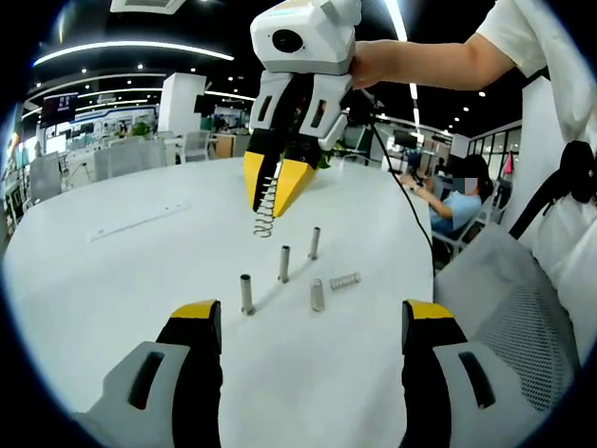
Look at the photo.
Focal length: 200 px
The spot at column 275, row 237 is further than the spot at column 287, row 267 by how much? 5.0 in
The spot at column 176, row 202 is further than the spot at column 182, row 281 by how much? 9.6 in
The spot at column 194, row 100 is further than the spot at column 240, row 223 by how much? 156.4 in
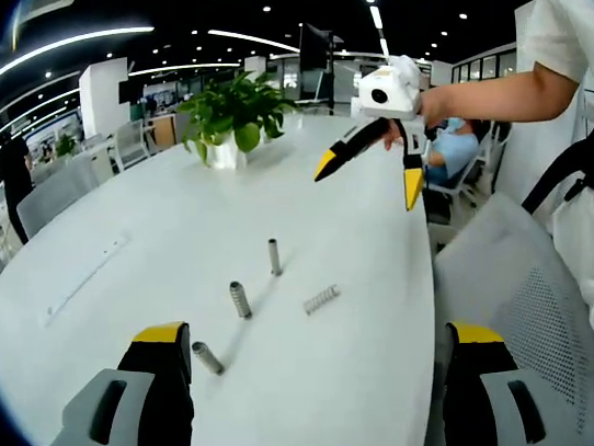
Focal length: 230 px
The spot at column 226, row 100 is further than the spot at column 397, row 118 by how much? 11.4 in
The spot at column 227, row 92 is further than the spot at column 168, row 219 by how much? 3.6 in
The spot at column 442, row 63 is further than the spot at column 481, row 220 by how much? 140.1 in
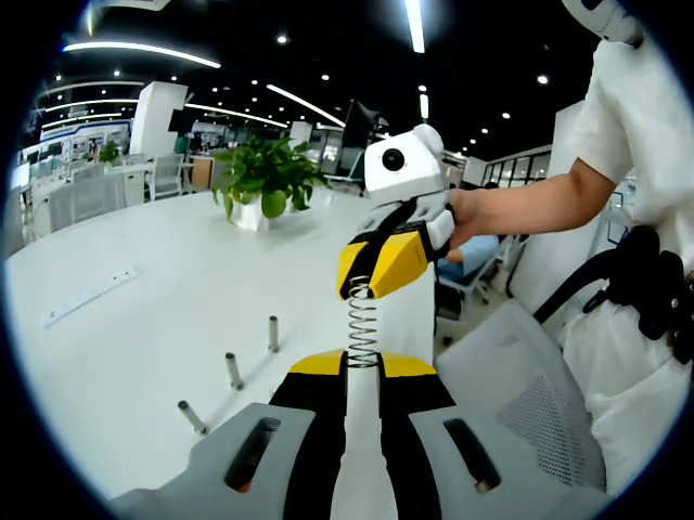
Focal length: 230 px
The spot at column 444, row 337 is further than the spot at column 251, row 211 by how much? 35.5 in
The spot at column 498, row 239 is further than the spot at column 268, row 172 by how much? 18.3 in
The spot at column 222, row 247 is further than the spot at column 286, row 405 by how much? 18.4 in
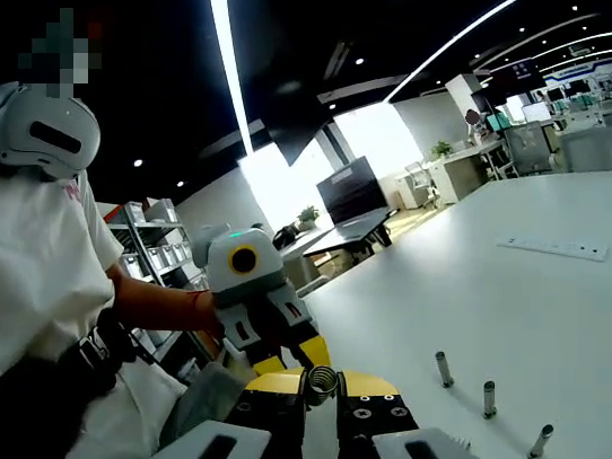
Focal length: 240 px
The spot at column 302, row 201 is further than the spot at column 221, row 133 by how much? 40.8 in
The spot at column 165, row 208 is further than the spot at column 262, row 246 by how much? 91.9 in
